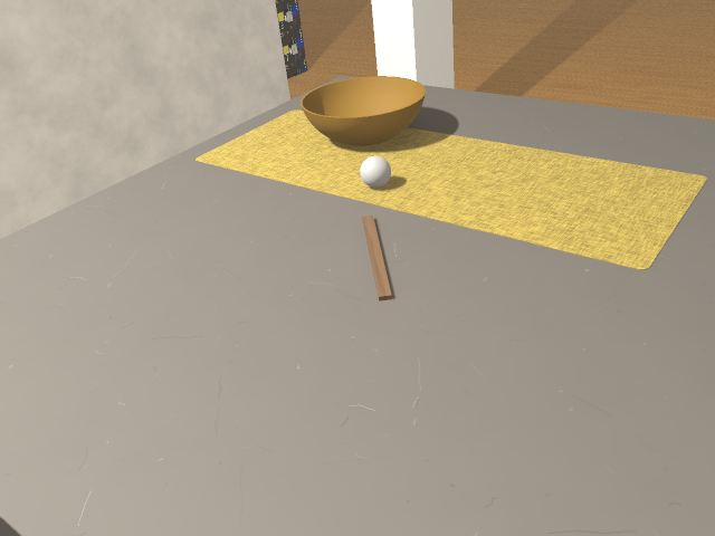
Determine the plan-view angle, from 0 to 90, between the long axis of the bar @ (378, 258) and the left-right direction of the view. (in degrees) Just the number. 85
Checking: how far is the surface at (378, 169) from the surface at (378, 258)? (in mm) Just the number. 171
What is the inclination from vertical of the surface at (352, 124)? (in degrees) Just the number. 19
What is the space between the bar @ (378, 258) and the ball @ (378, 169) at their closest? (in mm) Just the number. 69
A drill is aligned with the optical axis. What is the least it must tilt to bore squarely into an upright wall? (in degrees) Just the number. 32
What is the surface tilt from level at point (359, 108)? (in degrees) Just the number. 45
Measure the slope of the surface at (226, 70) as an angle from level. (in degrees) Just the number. 90
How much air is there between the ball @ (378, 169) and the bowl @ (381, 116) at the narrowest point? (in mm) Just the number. 77
